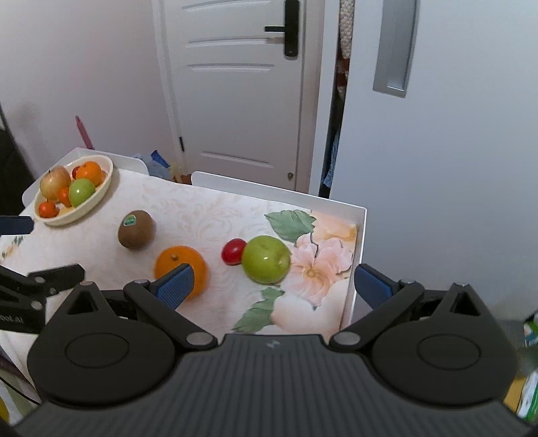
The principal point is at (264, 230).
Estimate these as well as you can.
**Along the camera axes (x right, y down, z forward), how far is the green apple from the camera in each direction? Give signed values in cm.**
[-0.5, 5.4, 25.6]

